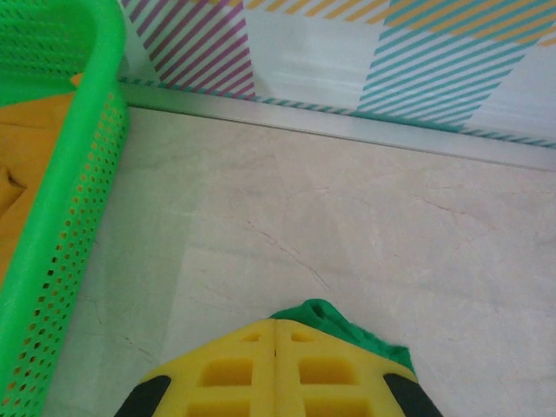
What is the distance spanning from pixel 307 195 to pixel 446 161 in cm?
11.0

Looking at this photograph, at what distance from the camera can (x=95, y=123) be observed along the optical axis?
18.3 cm

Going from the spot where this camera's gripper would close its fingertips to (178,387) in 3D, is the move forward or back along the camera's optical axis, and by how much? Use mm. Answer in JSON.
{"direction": "back", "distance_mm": 33}

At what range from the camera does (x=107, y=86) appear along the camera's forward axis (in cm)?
18.6

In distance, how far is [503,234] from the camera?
0.791 ft

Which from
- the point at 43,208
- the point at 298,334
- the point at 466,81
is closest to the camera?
the point at 298,334

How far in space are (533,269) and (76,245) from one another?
307 millimetres

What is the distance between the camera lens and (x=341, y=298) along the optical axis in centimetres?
23.4

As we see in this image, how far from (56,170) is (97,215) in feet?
0.27

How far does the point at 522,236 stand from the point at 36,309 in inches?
12.40

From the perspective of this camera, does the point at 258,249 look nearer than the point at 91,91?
No

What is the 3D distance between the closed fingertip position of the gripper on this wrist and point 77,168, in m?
0.14

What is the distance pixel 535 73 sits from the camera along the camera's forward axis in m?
0.21

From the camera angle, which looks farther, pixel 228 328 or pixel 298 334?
pixel 228 328

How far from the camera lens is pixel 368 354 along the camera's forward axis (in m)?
0.07

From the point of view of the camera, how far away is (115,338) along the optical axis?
0.764 feet

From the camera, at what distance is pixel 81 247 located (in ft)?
0.73

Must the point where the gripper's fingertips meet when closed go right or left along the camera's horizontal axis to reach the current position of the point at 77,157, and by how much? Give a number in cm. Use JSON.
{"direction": "left", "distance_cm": 10.0}

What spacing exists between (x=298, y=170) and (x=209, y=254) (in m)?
0.09

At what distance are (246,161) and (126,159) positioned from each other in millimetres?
97

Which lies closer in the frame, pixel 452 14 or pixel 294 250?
pixel 452 14

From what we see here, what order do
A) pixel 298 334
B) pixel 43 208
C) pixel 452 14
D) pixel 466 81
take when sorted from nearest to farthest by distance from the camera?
pixel 298 334
pixel 43 208
pixel 452 14
pixel 466 81

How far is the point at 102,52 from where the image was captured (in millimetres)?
185

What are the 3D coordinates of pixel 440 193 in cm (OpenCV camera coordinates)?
(12.4, -1.2, 25.2)

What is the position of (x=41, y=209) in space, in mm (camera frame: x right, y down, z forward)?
(-109, 0, 159)

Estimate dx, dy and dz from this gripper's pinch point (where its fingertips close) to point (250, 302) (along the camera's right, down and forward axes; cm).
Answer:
(-1.6, 2.9, 14.3)

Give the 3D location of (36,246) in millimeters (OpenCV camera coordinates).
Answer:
(-109, 17, 156)
